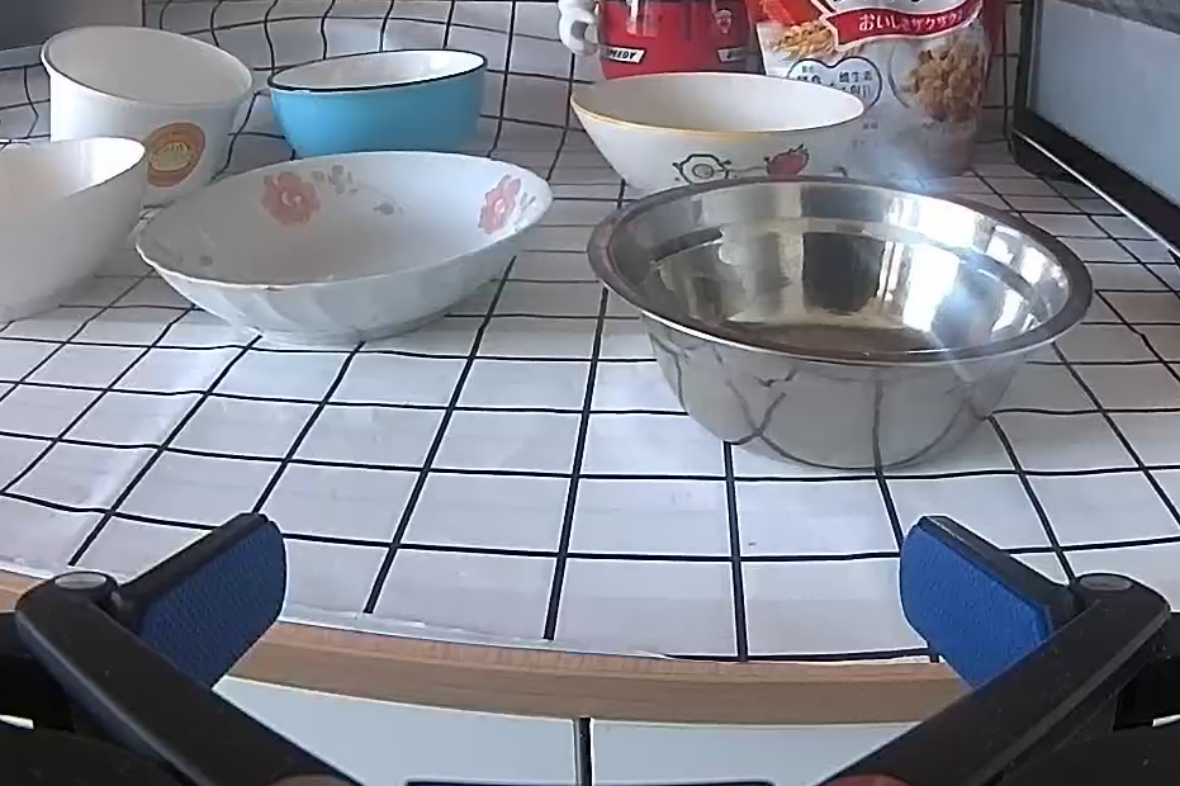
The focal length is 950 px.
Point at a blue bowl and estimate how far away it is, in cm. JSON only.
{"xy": [380, 104], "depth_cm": 52.5}
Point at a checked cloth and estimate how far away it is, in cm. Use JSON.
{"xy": [450, 459], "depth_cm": 30.5}
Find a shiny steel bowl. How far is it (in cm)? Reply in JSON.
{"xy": [843, 320], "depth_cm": 35.6}
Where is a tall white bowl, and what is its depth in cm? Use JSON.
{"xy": [146, 117], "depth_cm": 51.9}
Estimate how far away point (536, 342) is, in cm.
38.1
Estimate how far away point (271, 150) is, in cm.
65.9
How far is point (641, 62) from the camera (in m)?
0.60
